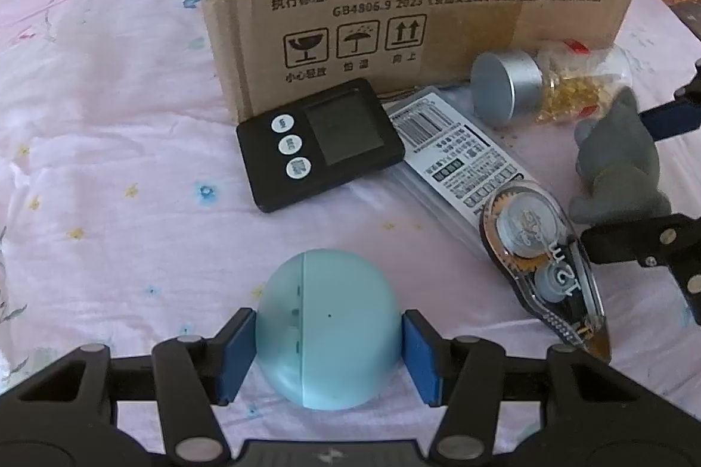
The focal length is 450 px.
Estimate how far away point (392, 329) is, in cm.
13.7
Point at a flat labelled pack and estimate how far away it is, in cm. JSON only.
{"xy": [454, 159], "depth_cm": 19.7}
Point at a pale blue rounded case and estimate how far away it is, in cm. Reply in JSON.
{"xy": [329, 314], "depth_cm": 13.6}
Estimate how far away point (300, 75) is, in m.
0.198
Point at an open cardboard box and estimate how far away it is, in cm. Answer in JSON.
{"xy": [419, 10], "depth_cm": 18.4}
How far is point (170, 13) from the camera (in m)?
0.278
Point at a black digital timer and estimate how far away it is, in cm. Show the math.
Position in the image: (321, 143)
Opposite edges: (245, 170), (389, 116)
Apparent size = √((389 - 245)² + (170 - 116)²) = 154 px
Real size ≈ 6.9 cm
Depth = focal length × real size / apparent size = 450 × 6.9 / 154 = 20.2 cm
